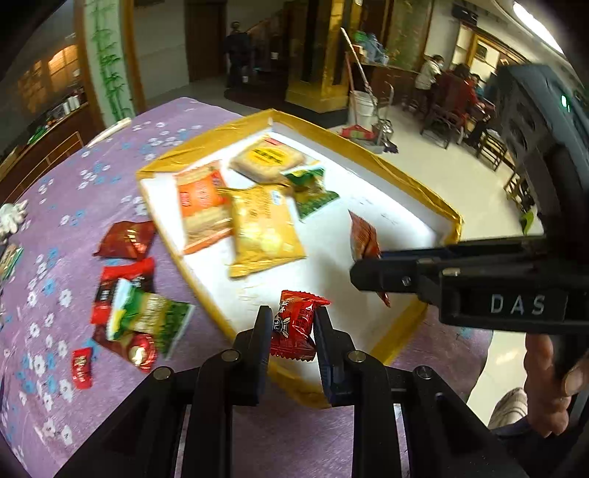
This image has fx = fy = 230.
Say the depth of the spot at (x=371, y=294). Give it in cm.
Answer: about 18.8 cm
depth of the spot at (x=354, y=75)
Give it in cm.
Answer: about 160.7 cm
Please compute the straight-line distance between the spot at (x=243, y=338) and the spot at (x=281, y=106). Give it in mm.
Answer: about 2615 mm
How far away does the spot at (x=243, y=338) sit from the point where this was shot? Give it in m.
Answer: about 0.094 m
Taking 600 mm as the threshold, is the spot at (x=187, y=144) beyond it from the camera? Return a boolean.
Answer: false
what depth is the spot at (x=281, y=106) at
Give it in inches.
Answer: about 83.0 in
